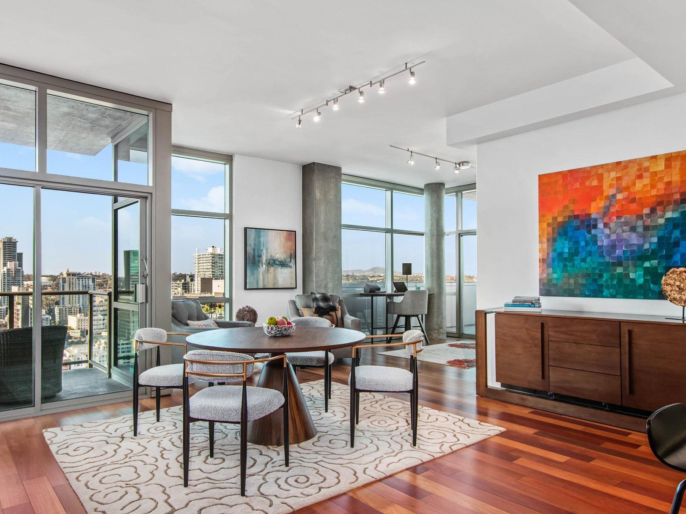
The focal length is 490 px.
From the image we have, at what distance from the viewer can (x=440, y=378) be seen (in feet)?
18.5

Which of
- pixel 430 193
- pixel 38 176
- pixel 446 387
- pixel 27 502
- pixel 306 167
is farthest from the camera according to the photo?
pixel 430 193

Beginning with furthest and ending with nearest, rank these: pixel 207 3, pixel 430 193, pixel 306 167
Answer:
1. pixel 430 193
2. pixel 306 167
3. pixel 207 3

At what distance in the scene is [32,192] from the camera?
161 inches

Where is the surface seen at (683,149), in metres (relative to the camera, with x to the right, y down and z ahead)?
(2.71, -0.86, 4.08)

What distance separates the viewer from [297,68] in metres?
4.14

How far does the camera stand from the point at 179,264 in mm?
6430

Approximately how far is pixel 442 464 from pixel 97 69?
13.4 feet

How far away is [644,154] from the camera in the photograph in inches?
168

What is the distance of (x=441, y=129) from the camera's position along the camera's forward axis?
19.5ft

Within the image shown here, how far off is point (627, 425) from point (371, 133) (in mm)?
4039

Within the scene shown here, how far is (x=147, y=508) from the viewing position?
2.40m

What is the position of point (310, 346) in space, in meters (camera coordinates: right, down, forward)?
(-0.21, 0.58, 3.08)

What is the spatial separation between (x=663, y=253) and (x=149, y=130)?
15.6ft

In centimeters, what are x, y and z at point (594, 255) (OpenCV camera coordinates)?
(225, -1, 449)

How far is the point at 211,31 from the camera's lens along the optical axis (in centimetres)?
346

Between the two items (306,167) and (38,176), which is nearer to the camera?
(38,176)

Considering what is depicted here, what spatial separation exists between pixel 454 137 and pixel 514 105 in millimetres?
716

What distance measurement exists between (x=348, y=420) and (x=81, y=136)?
3513mm

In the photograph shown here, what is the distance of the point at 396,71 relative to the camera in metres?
4.23

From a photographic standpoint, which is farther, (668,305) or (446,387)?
(446,387)

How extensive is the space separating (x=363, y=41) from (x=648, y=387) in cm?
336

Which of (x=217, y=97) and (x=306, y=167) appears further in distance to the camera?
(x=306, y=167)
